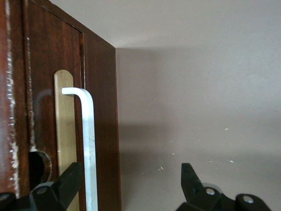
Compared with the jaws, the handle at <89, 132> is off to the left.
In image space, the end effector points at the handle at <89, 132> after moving up.
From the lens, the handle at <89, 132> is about 179 mm away.
